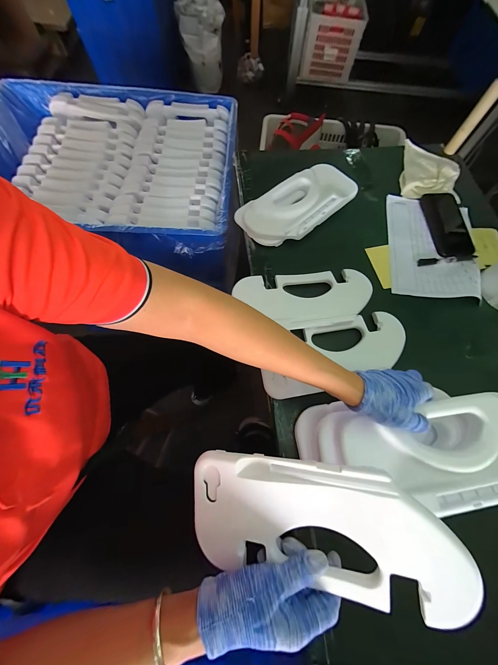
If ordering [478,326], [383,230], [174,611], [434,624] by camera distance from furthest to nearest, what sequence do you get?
[383,230] > [478,326] > [174,611] > [434,624]

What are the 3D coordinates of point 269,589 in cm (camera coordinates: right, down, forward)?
(1.9, 22.8, 23.6)

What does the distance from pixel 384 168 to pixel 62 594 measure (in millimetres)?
995

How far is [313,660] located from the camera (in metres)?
0.319

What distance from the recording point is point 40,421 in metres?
0.212

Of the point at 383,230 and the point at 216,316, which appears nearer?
the point at 216,316

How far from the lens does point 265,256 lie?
0.506 m

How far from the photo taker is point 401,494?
232 millimetres

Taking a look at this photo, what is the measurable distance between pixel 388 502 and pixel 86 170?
92.9 cm

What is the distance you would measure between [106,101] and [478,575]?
3.939 feet

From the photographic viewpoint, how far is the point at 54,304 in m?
0.181

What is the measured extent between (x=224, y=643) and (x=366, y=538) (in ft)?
0.483

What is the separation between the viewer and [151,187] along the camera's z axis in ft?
2.038

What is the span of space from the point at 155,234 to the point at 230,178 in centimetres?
24.8

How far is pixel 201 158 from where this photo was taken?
68.0 cm

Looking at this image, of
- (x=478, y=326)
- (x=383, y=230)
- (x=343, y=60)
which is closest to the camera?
(x=478, y=326)

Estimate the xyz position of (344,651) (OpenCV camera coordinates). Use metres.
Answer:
(0.124, 0.407, 0.341)

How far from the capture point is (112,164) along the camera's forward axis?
669 mm

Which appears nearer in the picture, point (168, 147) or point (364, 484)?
point (364, 484)

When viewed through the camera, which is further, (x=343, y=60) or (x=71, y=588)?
(x=343, y=60)

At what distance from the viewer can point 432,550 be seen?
221 millimetres

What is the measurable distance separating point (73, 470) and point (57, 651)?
148mm

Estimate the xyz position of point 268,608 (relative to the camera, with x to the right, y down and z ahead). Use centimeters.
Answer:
(1.7, 23.8, 23.0)
